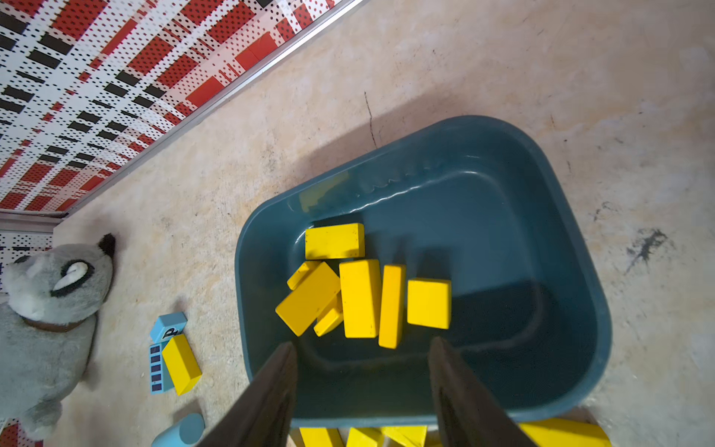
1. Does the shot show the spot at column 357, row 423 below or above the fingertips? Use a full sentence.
The spot at column 357, row 423 appears below the fingertips in the shot.
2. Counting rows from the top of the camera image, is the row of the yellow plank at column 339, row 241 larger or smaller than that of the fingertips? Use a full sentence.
The row number is smaller for the yellow plank at column 339, row 241.
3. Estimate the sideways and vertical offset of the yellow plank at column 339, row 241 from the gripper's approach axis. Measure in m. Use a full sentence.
The alignment correction needed for the yellow plank at column 339, row 241 in gripper coordinates is 0.021 meters to the left and 0.036 meters down.
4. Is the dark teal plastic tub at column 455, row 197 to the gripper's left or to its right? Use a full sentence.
The side of the gripper that the dark teal plastic tub at column 455, row 197 is on is the right.
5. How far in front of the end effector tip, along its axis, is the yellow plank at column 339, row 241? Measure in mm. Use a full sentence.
The yellow plank at column 339, row 241 lies ahead of the gripper tips, along the gripper axis, by 143 millimeters.
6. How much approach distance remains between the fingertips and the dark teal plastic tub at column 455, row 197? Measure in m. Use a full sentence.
For the fingertips to be even with the dark teal plastic tub at column 455, row 197, the arm must advance 0.138 meters.
